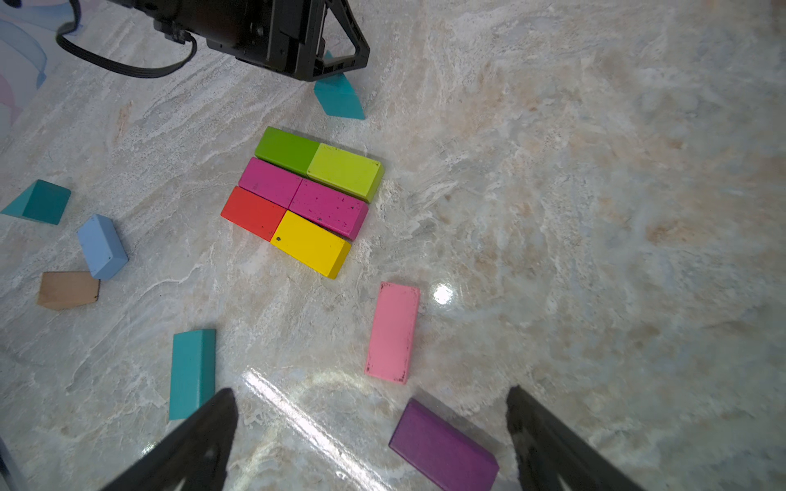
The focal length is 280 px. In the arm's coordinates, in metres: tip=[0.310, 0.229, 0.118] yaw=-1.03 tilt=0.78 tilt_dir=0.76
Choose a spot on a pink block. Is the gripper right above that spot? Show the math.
Pink block: at (393, 331)
Where the gripper would land: (407, 370)
Error right in the picture ≈ -0.009 m
Error up in the picture ≈ 0.023 m
Picture right, in the arm's axes = (cos(yaw), sin(yaw)) = (cos(-1.03), sin(-1.03)) = (0.515, -0.857)
Picture up, in the arm's axes = (-sin(yaw), cos(yaw)) = (0.857, 0.515)
Move = error right × picture right + error up × picture up = -0.009 × (0.515, -0.857) + 0.023 × (0.857, 0.515) = (0.015, 0.020) m
Target = tip + move = (0.310, 0.229) + (0.015, 0.020) = (0.325, 0.249) m
Length of the move = √(0.015² + 0.020²) = 0.025 m
Lined up (within 0.02 m)? 0.025 ≥ 0.02, so no
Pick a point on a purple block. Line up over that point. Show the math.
Purple block: at (442, 451)
Where the gripper would land: (407, 370)
Error right in the picture ≈ 0.020 m
Error up in the picture ≈ -0.042 m
Picture right, in the arm's axes = (cos(yaw), sin(yaw)) = (cos(-1.03), sin(-1.03)) = (0.515, -0.857)
Picture up, in the arm's axes = (-sin(yaw), cos(yaw)) = (0.857, 0.515)
Move = error right × picture right + error up × picture up = 0.020 × (0.515, -0.857) + (-0.042) × (0.857, 0.515) = (-0.026, -0.039) m
Target = tip + move = (0.310, 0.229) + (-0.026, -0.039) = (0.284, 0.190) m
Length of the move = √((-0.026)² + (-0.039)²) = 0.047 m
Lined up before the move (within 0.02 m)? 0.047 ≥ 0.02, so no
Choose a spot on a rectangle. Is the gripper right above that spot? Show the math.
Rectangle: at (306, 199)
Where the gripper would land: (407, 370)
Error right in the picture ≈ -0.082 m
Error up in the picture ≈ 0.122 m
Picture right, in the arm's axes = (cos(yaw), sin(yaw)) = (cos(-1.03), sin(-1.03)) = (0.515, -0.857)
Picture up, in the arm's axes = (-sin(yaw), cos(yaw)) = (0.857, 0.515)
Move = error right × picture right + error up × picture up = -0.082 × (0.515, -0.857) + 0.122 × (0.857, 0.515) = (0.062, 0.133) m
Target = tip + move = (0.310, 0.229) + (0.062, 0.133) = (0.372, 0.362) m
Length of the move = √(0.062² + 0.133²) = 0.147 m
Lined up (within 0.02 m)? 0.147 ≥ 0.02, so no
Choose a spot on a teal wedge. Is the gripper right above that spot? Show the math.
Teal wedge: at (340, 99)
Where the gripper would land: (407, 370)
Error right in the picture ≈ -0.052 m
Error up in the picture ≈ 0.205 m
Picture right, in the arm's axes = (cos(yaw), sin(yaw)) = (cos(-1.03), sin(-1.03)) = (0.515, -0.857)
Picture up, in the arm's axes = (-sin(yaw), cos(yaw)) = (0.857, 0.515)
Move = error right × picture right + error up × picture up = -0.052 × (0.515, -0.857) + 0.205 × (0.857, 0.515) = (0.149, 0.150) m
Target = tip + move = (0.310, 0.229) + (0.149, 0.150) = (0.459, 0.379) m
Length of the move = √(0.149² + 0.150²) = 0.211 m
Lined up (within 0.02 m)? 0.211 ≥ 0.02, so no
